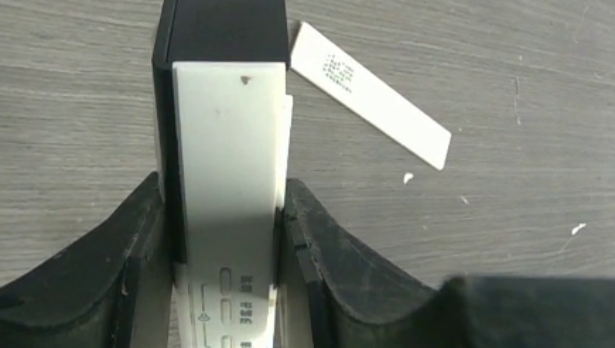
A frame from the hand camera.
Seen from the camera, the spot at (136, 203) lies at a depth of one hundred twenty millimetres.
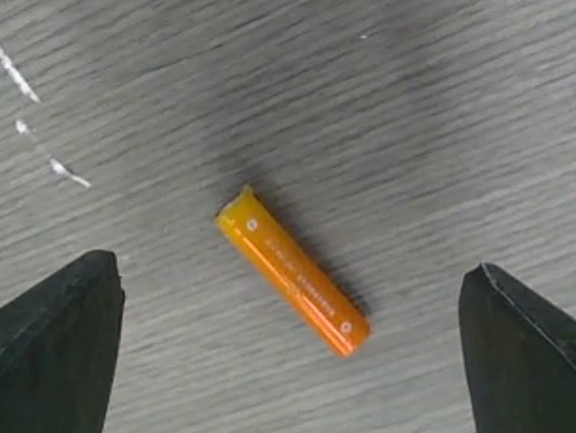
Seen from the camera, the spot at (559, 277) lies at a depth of one hundred seventy-eight millimetres.
